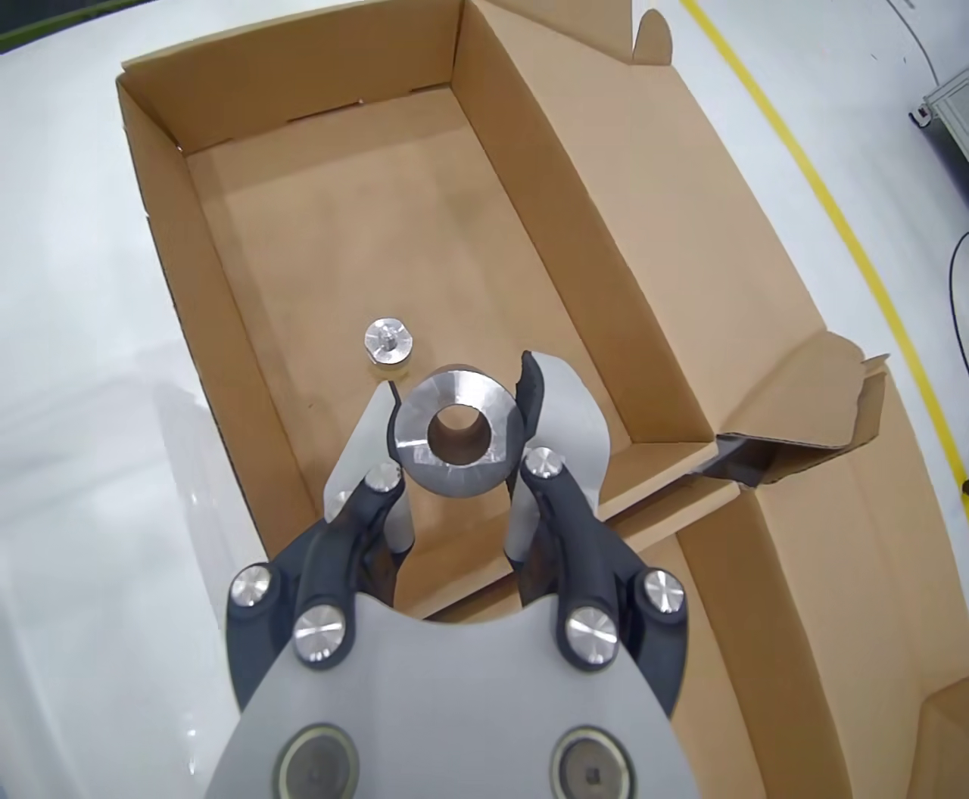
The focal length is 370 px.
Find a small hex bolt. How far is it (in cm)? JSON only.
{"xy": [388, 341], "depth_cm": 18.9}
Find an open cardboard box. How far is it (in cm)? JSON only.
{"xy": [250, 228], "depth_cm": 23.6}
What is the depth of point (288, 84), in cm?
23.1
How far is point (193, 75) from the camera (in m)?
0.20
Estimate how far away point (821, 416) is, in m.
0.19
